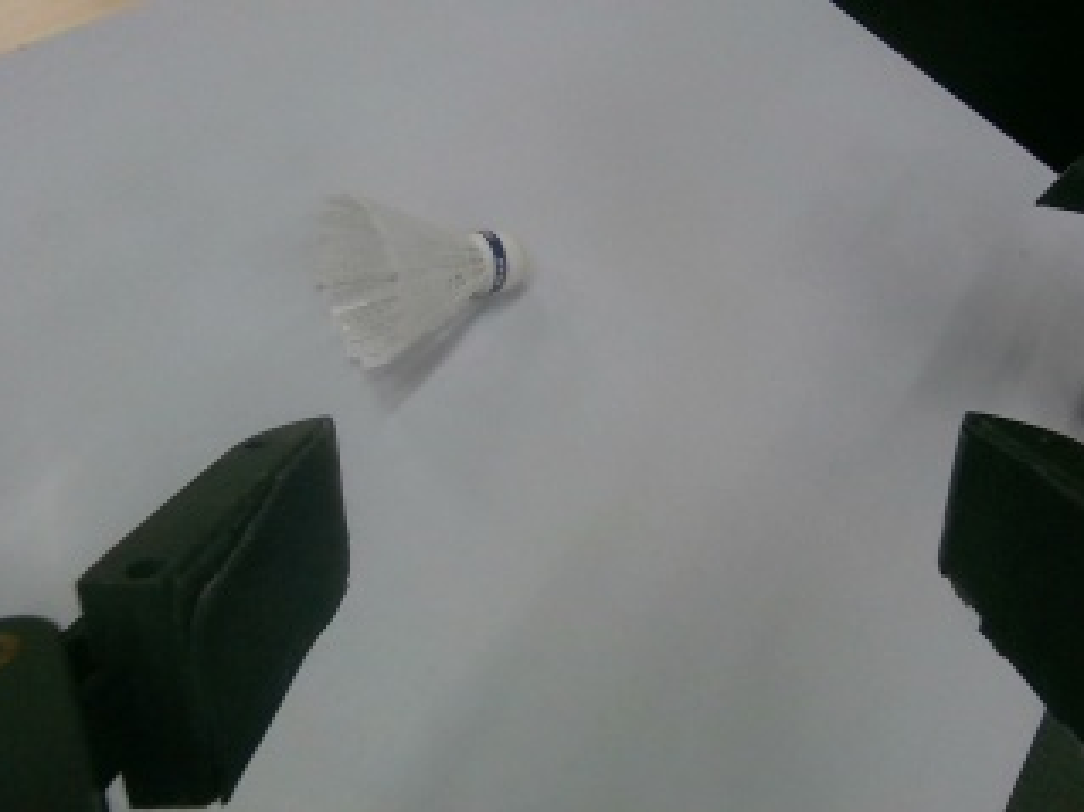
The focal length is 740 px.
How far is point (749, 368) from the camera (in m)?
0.34
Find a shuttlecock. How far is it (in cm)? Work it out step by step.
Location: (412, 297)
Edges: (389, 364), (426, 223)
Size in the image = sqrt((426 - 389)^2 + (364 - 223)^2) = 146 px
Real size: about 5.4 cm
Depth = focal length * real size / size in the image = 740 * 5.4 / 146 = 27.4 cm
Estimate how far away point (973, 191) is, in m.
0.43
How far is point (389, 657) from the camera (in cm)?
24.7
